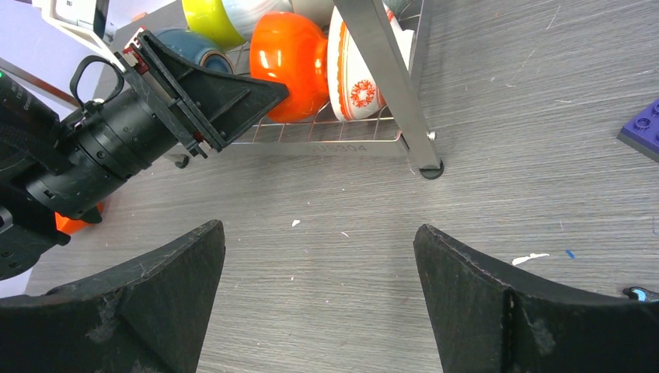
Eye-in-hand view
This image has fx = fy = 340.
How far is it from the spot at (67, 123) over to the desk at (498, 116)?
About 36.0 cm.
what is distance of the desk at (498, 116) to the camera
It's 32.0 cm away.
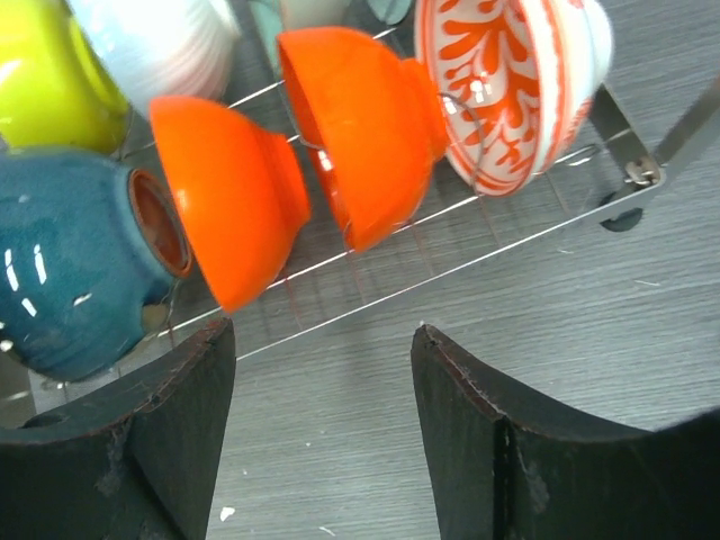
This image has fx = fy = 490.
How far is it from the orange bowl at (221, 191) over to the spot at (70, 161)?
About 7.6 cm.
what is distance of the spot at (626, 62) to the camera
It's 32.0 cm away.
